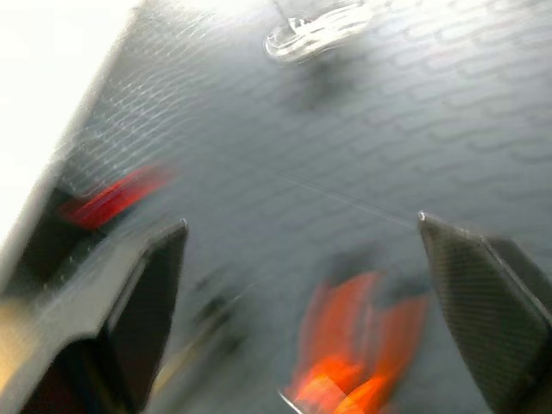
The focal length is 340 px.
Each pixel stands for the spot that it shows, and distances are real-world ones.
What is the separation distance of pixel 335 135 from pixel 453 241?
184 mm

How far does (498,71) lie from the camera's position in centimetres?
21.8

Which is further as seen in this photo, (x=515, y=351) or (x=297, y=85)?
(x=297, y=85)

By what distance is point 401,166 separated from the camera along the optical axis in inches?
9.03

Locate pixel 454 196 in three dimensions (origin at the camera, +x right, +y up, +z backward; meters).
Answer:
(0.114, 0.005, -0.208)

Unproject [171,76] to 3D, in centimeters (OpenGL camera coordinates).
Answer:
(-11.4, 14.8, -38.9)

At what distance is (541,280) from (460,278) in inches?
0.79

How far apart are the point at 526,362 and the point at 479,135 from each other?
0.614ft

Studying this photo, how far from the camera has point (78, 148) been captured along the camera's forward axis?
1.449 feet

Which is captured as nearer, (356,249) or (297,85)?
(356,249)

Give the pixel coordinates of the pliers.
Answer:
[354,353]

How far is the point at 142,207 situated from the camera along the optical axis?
13.53 inches

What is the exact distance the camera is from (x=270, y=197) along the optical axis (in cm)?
27.1

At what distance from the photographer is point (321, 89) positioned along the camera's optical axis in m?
0.279

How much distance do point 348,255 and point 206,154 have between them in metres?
0.169

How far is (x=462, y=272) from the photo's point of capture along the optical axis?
0.271 feet

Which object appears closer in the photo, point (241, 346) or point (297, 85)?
point (241, 346)

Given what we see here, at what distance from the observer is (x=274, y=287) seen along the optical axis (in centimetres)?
24.5
